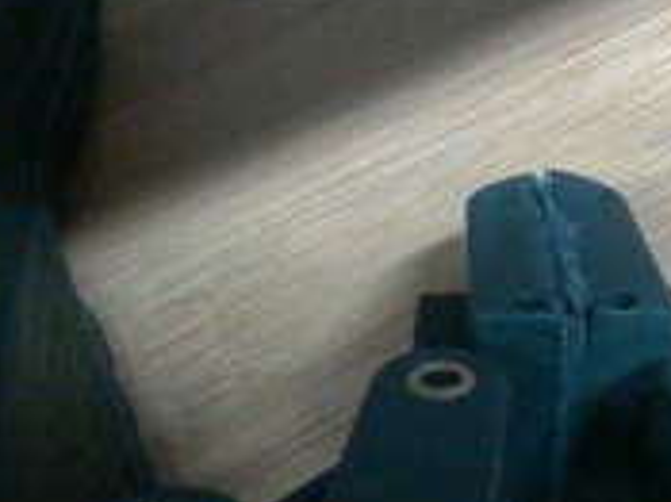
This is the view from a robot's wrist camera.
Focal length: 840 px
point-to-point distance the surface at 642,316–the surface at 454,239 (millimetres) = 52
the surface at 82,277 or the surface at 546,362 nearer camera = surface at 546,362
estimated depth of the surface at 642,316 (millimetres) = 72
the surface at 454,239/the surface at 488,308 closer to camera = surface at 488,308
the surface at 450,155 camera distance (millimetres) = 130
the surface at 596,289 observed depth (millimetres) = 76
